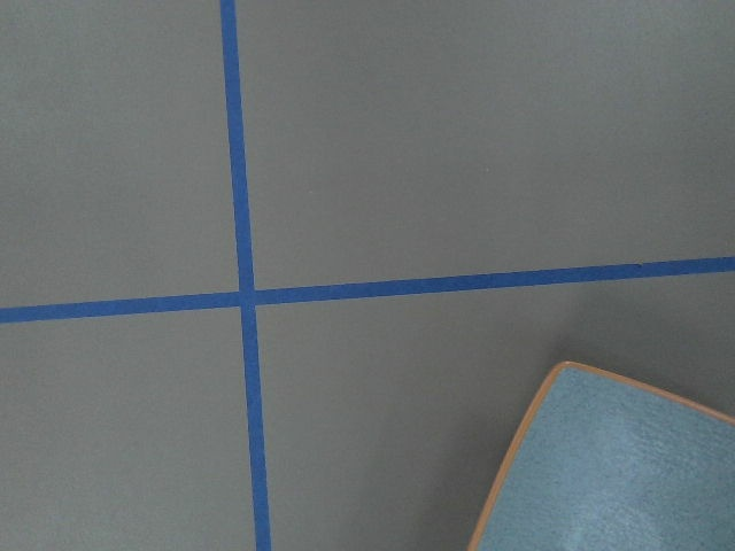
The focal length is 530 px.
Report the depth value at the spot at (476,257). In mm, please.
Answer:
~365 millimeters
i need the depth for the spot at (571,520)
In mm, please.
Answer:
~320 millimeters
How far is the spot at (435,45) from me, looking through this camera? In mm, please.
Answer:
~364 millimeters
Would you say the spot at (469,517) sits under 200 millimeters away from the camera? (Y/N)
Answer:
N
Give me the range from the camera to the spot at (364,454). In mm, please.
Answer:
~364 millimeters
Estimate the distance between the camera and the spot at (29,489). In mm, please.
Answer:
~358 millimeters
